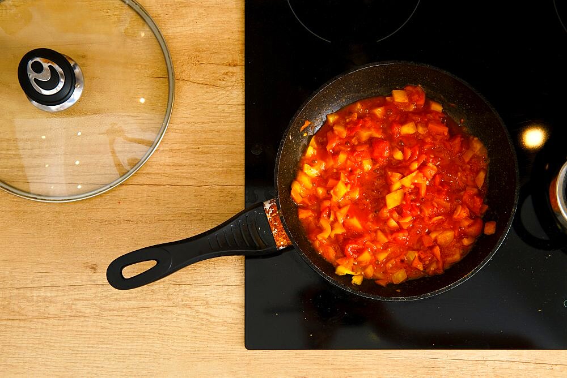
> Are the camera and the frying pan separated by more than 200 centimetres?
a: Yes
b: No
b
> What's the depth of the tomato sauce in this frame?
a: 42.2 centimetres
b: 125.0 centimetres
c: 215.1 centimetres
d: 72.6 centimetres
d
> Give the depth of the black frying pan handle relative to the camera.
a: 69.9 centimetres
b: 98.0 centimetres
a
> Taking depth into account, what's the distance between the black frying pan handle at 198,248 and the frying pan at 288,160?
a: 14.0 centimetres
b: 7.3 centimetres
a
> What depth does the camera see pixel 224,67 at?
a: 55.1 centimetres
b: 78.8 centimetres
b
> Guess how far pixel 473,33 is from the lens.
a: 119.8 centimetres
b: 31.7 centimetres
c: 76.9 centimetres
d: 49.4 centimetres
c
> The tomato sauce at 391,189 is how far from pixel 473,33?
a: 20.6 centimetres
b: 11.3 centimetres
a
> Judge whether pixel 317,26 lies more than 100 centimetres away from the camera.
a: Yes
b: No
b
